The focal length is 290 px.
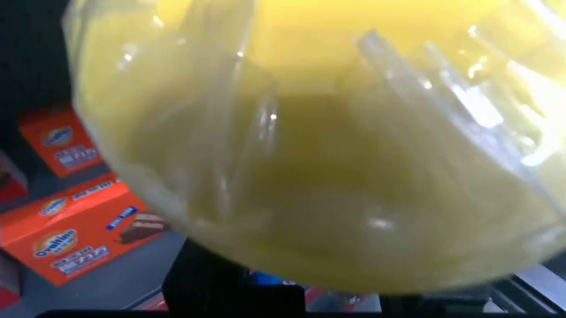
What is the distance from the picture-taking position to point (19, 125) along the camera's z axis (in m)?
0.37

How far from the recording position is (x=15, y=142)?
418 mm

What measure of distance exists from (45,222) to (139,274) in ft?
0.38

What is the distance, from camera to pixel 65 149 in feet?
1.39

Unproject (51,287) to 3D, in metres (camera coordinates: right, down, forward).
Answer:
(-0.264, 0.142, 0.328)

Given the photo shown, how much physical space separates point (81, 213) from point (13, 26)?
247mm

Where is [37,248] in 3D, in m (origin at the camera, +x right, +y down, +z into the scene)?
(-0.236, 0.082, 0.277)

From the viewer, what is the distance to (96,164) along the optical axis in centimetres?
46.0

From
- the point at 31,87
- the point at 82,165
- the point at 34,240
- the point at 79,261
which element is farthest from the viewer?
the point at 82,165

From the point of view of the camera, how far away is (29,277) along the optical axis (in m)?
0.33

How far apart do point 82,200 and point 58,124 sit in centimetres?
17.7

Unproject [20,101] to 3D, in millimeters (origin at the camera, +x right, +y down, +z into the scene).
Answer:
(-356, -85, 390)

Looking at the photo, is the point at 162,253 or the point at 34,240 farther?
the point at 162,253

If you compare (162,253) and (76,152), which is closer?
(162,253)

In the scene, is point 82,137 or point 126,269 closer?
point 126,269

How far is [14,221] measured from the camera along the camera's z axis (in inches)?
10.66

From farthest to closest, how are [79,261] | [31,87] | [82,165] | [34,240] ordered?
[82,165]
[31,87]
[79,261]
[34,240]

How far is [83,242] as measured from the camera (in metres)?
0.31

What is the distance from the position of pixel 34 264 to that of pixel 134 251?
0.10 m

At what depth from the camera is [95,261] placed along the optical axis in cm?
33.6

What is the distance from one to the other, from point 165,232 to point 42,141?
21.8 cm

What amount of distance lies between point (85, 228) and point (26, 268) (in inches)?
4.79

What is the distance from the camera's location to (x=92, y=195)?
293 mm
